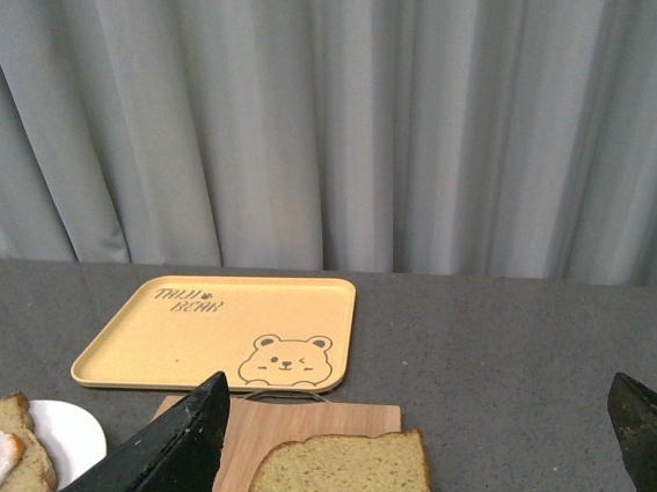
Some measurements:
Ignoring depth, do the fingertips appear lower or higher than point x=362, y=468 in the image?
higher
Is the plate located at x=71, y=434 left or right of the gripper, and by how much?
left by 279 mm
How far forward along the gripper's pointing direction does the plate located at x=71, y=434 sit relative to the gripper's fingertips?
~211 mm
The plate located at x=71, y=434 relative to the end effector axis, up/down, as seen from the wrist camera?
down by 257 mm
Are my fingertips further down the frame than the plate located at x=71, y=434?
no
